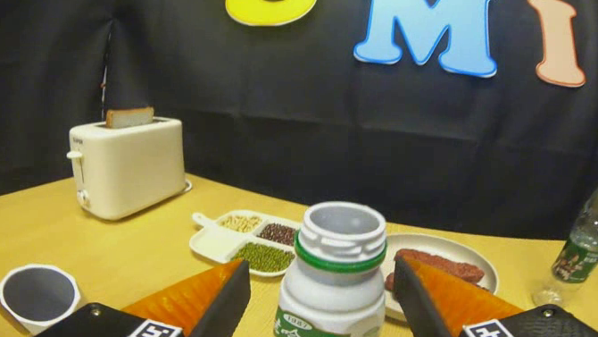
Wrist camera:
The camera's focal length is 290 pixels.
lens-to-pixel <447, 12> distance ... 516 mm.
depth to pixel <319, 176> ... 720 mm.
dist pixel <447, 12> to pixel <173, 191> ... 765 mm.
